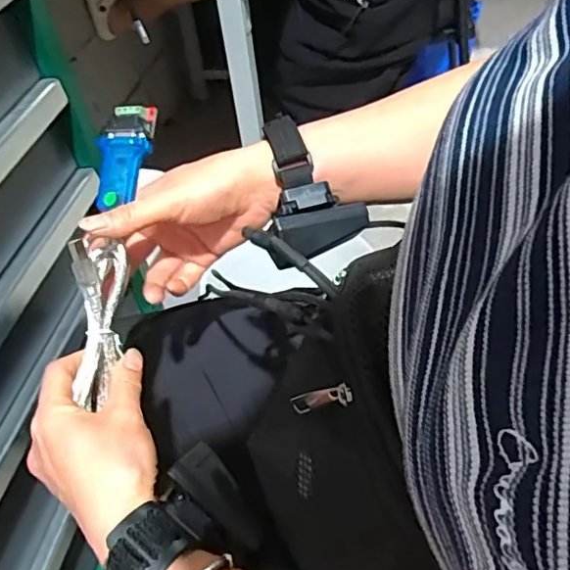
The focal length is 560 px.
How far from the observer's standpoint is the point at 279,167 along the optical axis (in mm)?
388

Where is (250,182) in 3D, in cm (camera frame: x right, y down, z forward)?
(-2.4, -7.0, 38.4)

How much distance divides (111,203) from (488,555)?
1.095 feet

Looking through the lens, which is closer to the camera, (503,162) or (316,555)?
(503,162)

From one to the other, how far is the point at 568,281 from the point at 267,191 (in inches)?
10.21

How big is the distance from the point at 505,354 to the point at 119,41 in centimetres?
169.4

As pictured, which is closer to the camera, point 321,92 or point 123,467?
point 123,467

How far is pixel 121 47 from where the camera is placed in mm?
1633

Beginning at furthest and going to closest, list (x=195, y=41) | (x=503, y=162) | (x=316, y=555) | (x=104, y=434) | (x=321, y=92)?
(x=195, y=41) → (x=321, y=92) → (x=104, y=434) → (x=316, y=555) → (x=503, y=162)

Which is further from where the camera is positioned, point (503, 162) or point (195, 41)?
point (195, 41)

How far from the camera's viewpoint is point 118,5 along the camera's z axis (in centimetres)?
151.3

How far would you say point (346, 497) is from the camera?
28.0cm

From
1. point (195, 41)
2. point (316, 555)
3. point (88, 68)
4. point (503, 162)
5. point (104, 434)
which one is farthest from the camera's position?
point (195, 41)

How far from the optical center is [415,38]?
1.208 meters

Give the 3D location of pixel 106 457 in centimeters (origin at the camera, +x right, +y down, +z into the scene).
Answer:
(-10.1, 9.8, 31.4)

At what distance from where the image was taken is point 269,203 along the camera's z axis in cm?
40.2

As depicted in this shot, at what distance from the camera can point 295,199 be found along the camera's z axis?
375 mm

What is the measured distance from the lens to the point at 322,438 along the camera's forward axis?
29.7cm

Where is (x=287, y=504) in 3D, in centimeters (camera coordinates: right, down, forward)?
(0.1, 12.8, 31.9)

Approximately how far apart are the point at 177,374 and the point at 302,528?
27.6 centimetres

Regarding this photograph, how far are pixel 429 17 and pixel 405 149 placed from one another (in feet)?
3.041

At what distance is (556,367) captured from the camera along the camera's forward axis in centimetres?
15.0

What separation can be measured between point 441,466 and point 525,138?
0.130m
